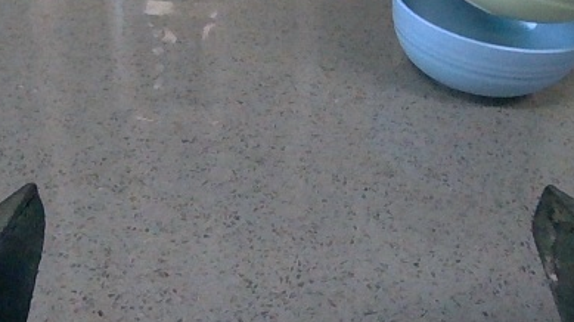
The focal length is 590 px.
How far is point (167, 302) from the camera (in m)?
0.251
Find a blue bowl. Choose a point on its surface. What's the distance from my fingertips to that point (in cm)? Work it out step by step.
Where the fingertips would meet: pixel (280, 207), depth: about 10.2 cm
Blue bowl: pixel (480, 52), depth: about 34.5 cm
Ahead = object depth - fingertip depth = 34.5 - 10.2 = 24.3 cm
Right of the fingertips: about 13.9 cm
Down from the fingertips: about -3.9 cm
Distance = sqrt(ahead^2 + right^2 + down^2) = sqrt(24.3^2 + 13.9^2 + (-3.9)^2) = 28.3 cm
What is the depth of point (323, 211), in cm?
29.9
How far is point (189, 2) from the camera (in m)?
0.504
